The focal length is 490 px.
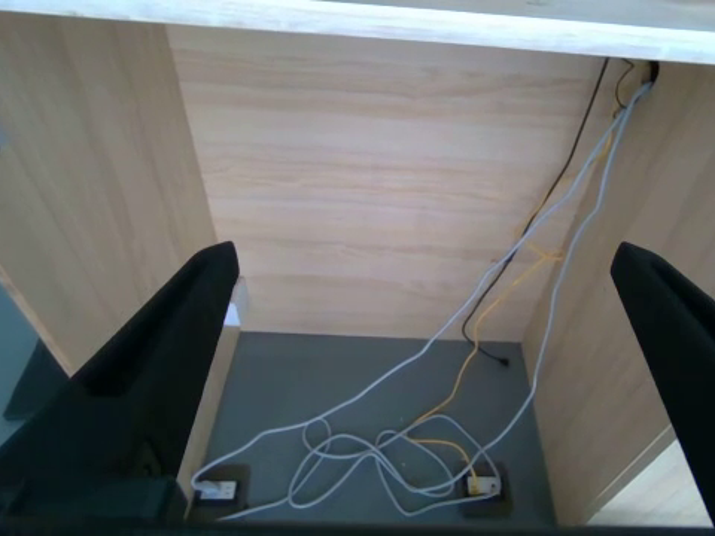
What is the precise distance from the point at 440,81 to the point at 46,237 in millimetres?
588

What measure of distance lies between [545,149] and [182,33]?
0.616 metres

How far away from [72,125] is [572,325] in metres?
0.866

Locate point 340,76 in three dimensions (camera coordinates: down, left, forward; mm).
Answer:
(-302, 25, 826)

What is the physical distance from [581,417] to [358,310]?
53.4 cm

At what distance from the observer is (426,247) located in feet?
3.488

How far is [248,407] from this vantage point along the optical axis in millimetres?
1153

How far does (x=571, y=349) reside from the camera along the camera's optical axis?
973mm

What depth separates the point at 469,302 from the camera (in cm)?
116.6

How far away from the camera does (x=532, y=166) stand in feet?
2.985

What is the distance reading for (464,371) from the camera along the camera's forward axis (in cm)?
120.4

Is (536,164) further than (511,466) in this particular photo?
No

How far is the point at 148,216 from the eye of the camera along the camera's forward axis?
770 mm

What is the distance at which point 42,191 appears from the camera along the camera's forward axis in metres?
0.550

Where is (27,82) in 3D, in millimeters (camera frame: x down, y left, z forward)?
(-176, 311, 518)

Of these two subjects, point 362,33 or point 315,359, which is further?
point 315,359

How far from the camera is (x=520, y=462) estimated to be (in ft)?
3.525

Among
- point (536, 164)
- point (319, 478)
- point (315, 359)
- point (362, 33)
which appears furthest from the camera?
point (315, 359)

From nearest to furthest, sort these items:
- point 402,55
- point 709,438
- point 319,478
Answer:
1. point 709,438
2. point 402,55
3. point 319,478

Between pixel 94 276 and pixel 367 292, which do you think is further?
pixel 367 292

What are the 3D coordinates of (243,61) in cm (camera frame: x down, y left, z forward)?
(-31.9, 17.4, 82.0)

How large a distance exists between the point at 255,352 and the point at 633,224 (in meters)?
0.862

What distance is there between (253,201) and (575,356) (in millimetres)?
684
